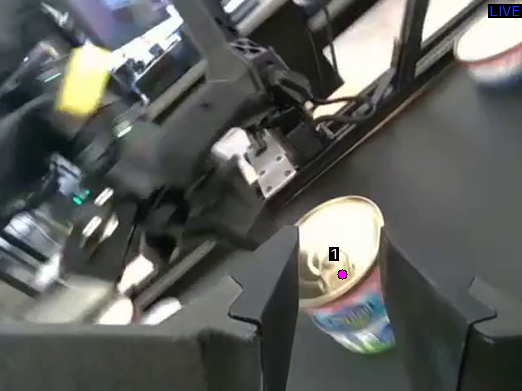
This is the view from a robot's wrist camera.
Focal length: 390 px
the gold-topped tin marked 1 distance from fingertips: 125 mm
